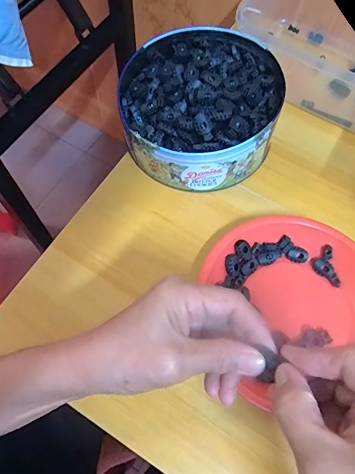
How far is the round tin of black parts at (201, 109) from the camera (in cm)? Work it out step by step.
Edge pixels: (117, 102), (283, 102)
True span ≈ 20.0 cm
Span in pixels = 283 − 117 = 166 px
Focal length ≈ 370 px
Distance = focal length × true span / span in pixels = 370 × 20.0 / 166 = 44.6 cm
